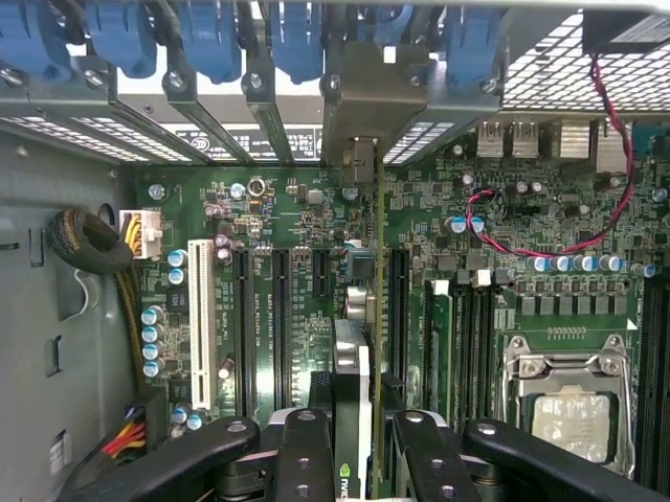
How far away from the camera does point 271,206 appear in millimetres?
216

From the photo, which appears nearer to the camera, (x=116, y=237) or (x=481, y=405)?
(x=116, y=237)

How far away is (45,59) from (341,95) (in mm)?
69

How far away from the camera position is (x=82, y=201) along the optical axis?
0.176m

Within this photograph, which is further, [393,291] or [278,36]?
[393,291]

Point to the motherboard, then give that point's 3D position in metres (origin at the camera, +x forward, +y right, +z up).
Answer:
[523, 214], at (0.218, 0.101, 0.022)

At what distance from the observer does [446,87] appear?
0.107m

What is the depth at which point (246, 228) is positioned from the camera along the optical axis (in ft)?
0.707

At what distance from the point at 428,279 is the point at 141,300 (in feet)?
0.497

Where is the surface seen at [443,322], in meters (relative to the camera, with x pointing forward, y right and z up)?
(0.198, 0.052, -0.032)

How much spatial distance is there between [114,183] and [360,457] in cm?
17.0

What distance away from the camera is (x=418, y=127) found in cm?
12.9

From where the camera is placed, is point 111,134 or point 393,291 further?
point 393,291

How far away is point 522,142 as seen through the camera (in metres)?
0.202

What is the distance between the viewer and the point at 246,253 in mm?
213

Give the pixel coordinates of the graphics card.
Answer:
(351,366)

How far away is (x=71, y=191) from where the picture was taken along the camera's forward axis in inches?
6.62

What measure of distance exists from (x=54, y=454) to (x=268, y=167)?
154 millimetres

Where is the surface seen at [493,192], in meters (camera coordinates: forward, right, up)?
(0.199, 0.077, 0.031)
